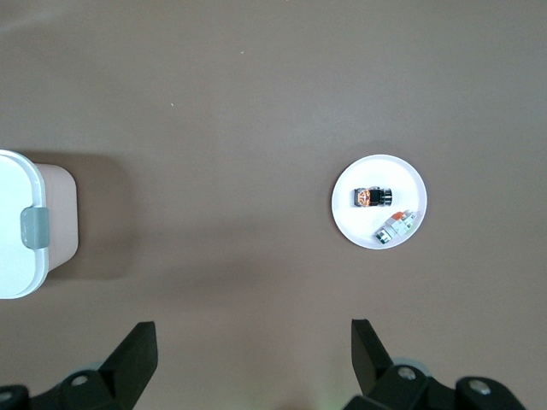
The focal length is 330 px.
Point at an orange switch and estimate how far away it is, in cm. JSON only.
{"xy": [373, 197], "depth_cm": 63.4}
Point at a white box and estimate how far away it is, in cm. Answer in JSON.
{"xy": [15, 225], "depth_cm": 50.8}
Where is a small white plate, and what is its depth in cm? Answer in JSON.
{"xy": [391, 173], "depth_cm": 64.7}
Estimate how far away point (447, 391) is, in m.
0.102
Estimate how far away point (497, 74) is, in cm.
62.8
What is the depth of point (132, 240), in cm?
67.0
